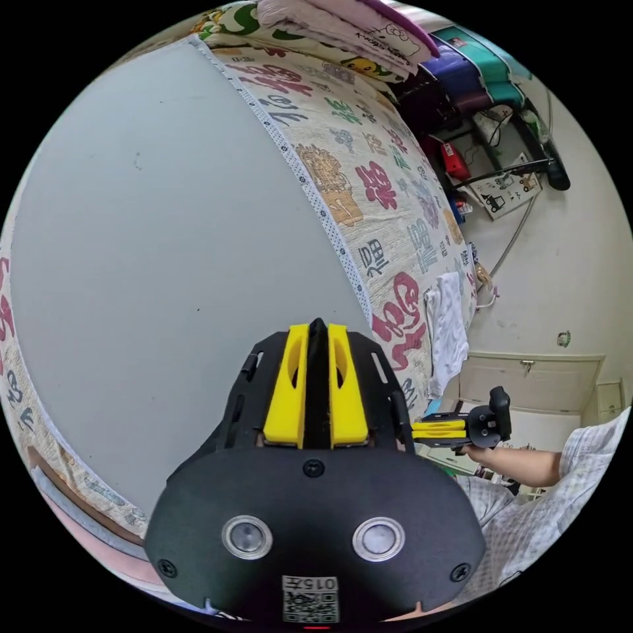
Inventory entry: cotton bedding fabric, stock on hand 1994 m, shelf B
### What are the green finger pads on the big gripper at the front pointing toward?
The pads are yellow, not green; they point toward the grey surface.

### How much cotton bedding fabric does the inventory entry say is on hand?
1994 m

### The grey mat near x=165, y=231 vs the point near x=369, y=179: is the first one farther from the camera? Reply YES or NO.
NO

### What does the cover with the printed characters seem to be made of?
Fabric

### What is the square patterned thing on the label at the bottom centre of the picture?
A QR code

